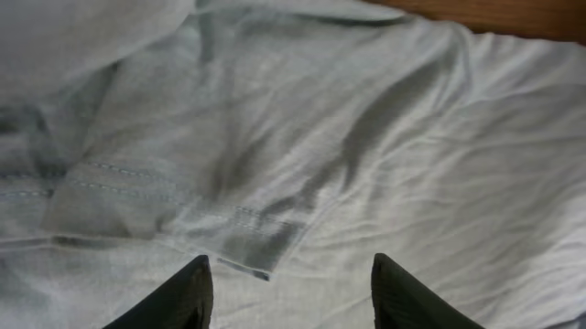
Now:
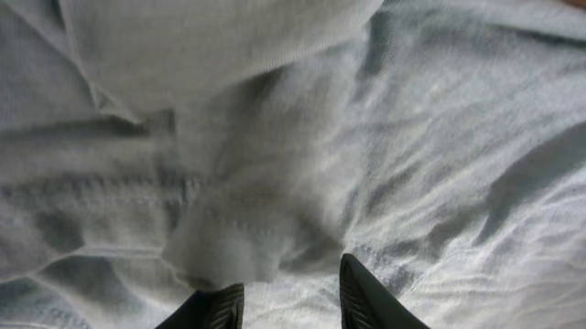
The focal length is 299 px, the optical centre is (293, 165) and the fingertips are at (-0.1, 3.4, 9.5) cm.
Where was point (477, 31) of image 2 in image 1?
[286, 21]
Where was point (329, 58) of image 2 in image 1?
[160, 51]
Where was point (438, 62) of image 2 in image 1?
[258, 47]
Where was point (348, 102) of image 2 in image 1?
[194, 87]
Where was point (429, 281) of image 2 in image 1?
[320, 235]
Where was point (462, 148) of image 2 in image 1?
[307, 113]
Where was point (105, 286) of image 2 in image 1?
[4, 284]
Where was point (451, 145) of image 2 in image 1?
[297, 112]
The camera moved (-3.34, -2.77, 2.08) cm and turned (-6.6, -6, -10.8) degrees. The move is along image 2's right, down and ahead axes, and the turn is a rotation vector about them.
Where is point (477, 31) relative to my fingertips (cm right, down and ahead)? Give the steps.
In image 1: (286, 21)
Lens distortion: small
With the camera's turn undone = (286, 21) rotated by (6.6, 6, 10.8) degrees = (350, -21)
Disparity in x = 350 - 477 = -127 px
Pixels from centre = 350 - 293 = 57 px
Depth = (focal length * move right - pixels from centre * move ahead) / disparity = (299 * (-3.34) - 57 * 2.08) / (-127) = (-998.66 - 118.56) / (-127) = -1117.22 / (-127) = 8.8 cm
Right of the camera = (x - centre x) * depth / focal length = (477 - 293) * 8.8 / 299 = 5.4 cm
Down from the camera = (y - centre y) * depth / focal length = (31 - 165) * 8.8 / 299 = -3.9 cm
Offset = (right, down, depth) - fingertips = (5.4, -3.9, 8.8) - (-0.1, 3.4, 9.5) = (5.5, -7.3, -0.7) cm
Would closing now pinch that exact spot? no
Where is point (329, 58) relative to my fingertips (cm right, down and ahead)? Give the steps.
In image 1: (160, 51)
Lens distortion: small
With the camera's turn undone = (160, 51) rotated by (6.6, 6, 10.8) degrees = (217, -6)
Disparity in x = 217 - 329 = -112 px
Pixels from centre = 217 - 293 = -76 px
Depth = (focal length * move right - pixels from centre * move ahead) / disparity = (299 * (-3.34) - (-76) * 2.08) / (-112) = (-998.66 - (-158.08)) / (-112) = -840.58 / (-112) = 7.5 cm
Right of the camera = (x - centre x) * depth / focal length = (329 - 293) * 7.5 / 299 = 0.9 cm
Down from the camera = (y - centre y) * depth / focal length = (58 - 165) * 7.5 / 299 = -2.7 cm
Offset = (right, down, depth) - fingertips = (0.9, -2.7, 7.5) - (-0.1, 3.4, 9.5) = (1.0, -6.1, -2.0) cm
Would closing now pinch that exact spot? no
